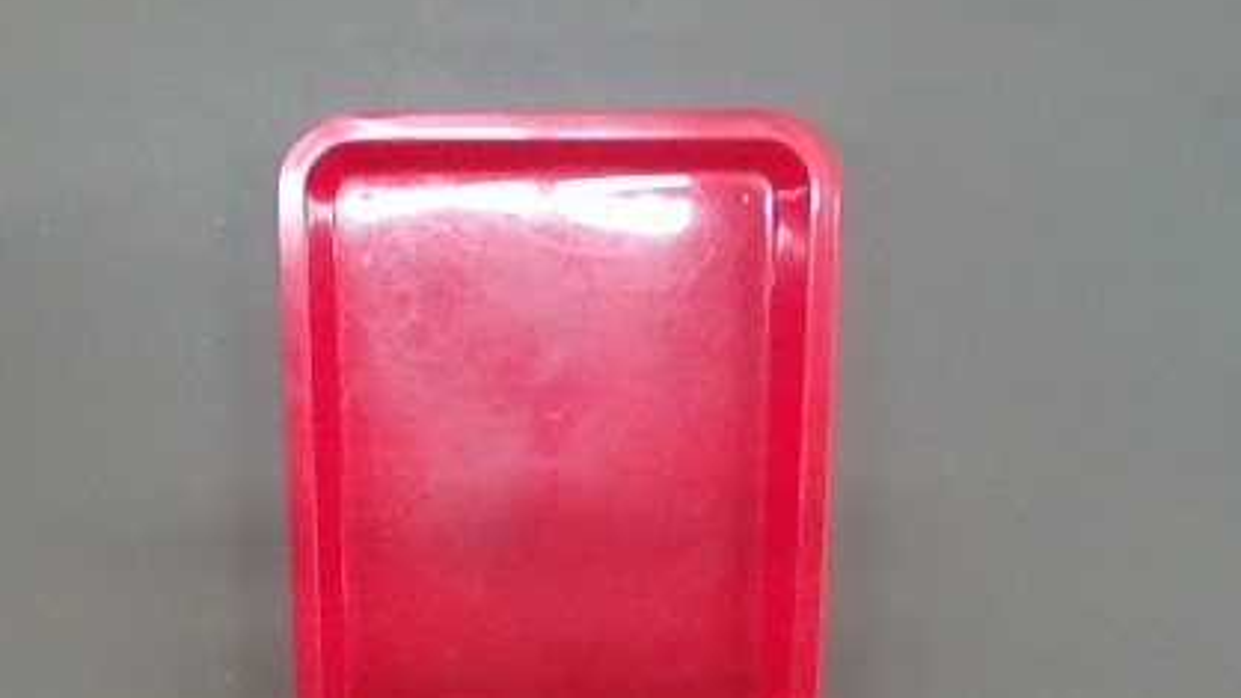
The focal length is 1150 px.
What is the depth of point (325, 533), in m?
0.574
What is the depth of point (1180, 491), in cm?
59.2
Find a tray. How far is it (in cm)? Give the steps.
Pixel: (553, 449)
Opposite edges: (285, 453), (829, 448)
Apparent span = sqrt((829 - 285)^2 + (453 - 448)^2) = 544 px
True span: about 26.6 cm
Depth = focal length * true span / apparent span = 1150 * 26.6 / 544 = 56.2 cm
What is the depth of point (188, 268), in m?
0.573
